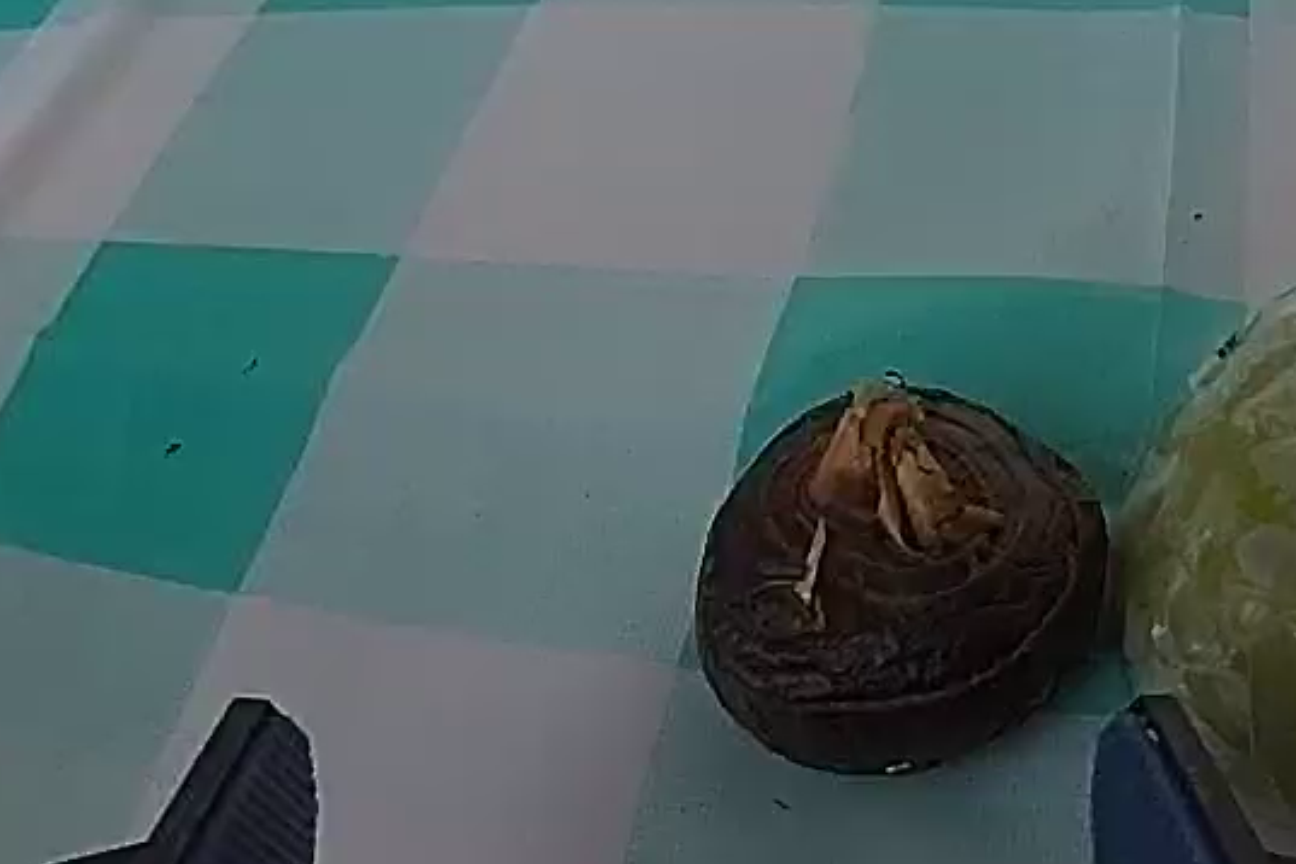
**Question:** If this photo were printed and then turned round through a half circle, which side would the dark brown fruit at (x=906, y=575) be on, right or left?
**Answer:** Left

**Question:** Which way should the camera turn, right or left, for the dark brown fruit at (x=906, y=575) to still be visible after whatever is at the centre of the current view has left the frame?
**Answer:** Right

